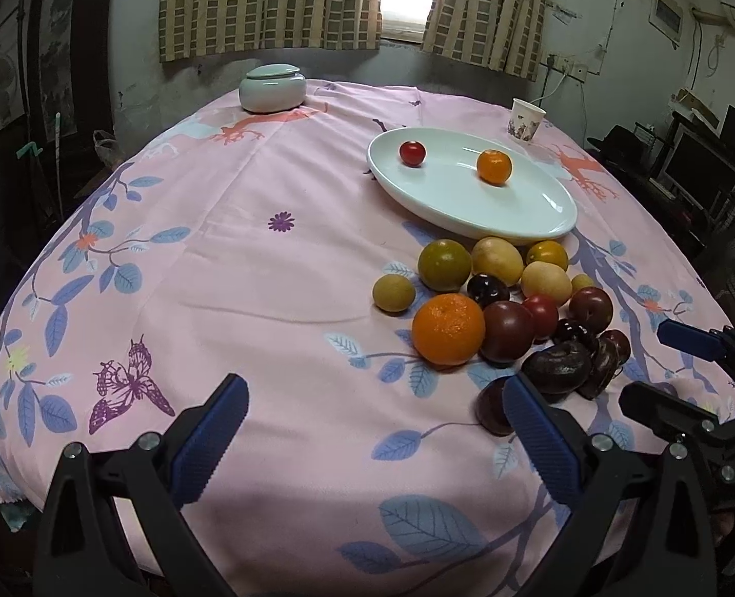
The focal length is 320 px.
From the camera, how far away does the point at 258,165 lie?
0.35 metres

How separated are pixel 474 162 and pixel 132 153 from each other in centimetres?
114.1

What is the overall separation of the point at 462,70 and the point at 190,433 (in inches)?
54.53

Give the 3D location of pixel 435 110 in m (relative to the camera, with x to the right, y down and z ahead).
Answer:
(0.145, -0.405, 0.584)

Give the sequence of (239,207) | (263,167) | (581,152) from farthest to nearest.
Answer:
(581,152) → (263,167) → (239,207)

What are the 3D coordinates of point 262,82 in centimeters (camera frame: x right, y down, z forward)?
(-19.9, -40.0, 46.5)

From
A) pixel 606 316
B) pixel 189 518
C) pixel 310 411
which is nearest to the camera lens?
pixel 189 518

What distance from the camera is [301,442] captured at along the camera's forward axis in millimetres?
149

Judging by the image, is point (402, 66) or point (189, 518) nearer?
point (189, 518)

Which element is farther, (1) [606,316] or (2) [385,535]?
(1) [606,316]

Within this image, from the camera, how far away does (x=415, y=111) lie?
56.4cm

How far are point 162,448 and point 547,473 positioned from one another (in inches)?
4.21

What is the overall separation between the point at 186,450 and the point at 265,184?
308 mm

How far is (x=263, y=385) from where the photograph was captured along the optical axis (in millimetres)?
171

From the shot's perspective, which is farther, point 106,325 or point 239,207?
point 239,207

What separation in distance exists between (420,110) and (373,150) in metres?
0.34

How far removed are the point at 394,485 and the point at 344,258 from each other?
6.81 inches

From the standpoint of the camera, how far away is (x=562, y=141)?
0.57m

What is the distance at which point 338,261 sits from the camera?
0.25 metres

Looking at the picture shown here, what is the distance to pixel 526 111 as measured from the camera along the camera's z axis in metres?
0.47

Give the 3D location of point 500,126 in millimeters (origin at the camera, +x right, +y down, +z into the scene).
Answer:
(291, -375, 572)

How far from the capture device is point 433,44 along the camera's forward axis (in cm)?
83.6

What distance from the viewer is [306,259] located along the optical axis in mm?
246
